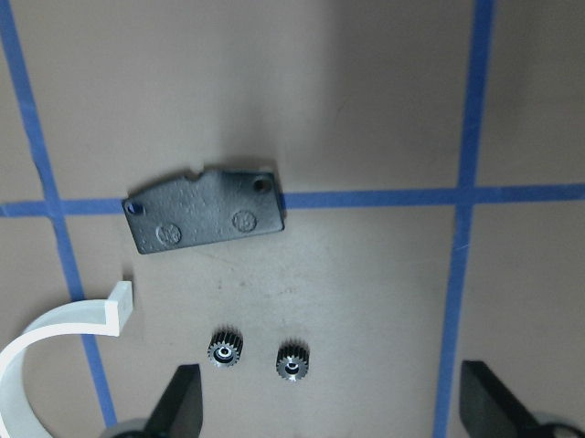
How distant is the small toothed metal gear at pixel [293, 356] from the gripper fingertips?
A) 4.8 inches
B) 9.2 inches
Answer: A
